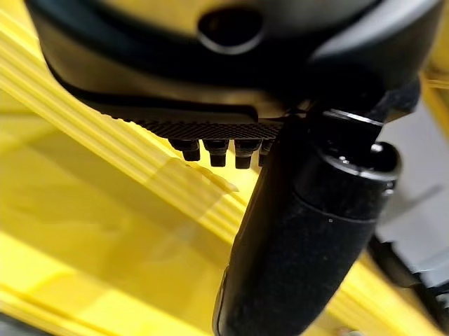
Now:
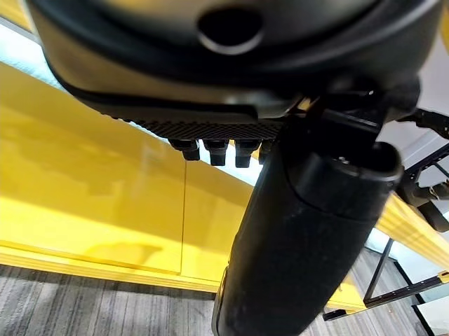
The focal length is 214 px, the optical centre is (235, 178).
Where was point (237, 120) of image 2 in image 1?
on the gripper
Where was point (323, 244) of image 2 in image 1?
on the gripper
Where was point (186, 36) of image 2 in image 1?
on the gripper
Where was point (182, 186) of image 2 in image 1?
hidden
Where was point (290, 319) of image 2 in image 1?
on the gripper
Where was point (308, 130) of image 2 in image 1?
on the gripper
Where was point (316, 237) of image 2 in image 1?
on the gripper
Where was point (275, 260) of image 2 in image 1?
on the gripper
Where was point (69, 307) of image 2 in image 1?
out of view
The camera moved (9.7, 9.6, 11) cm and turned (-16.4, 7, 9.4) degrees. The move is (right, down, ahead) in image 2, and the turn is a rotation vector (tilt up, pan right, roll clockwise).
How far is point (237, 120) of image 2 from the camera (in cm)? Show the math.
Match in image 1: it moves with the camera, so can't triangulate
Estimated depth ≈ 6.5 cm
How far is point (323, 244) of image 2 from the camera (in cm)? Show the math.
Match in image 1: it moves with the camera, so can't triangulate
Estimated depth ≈ 6.5 cm
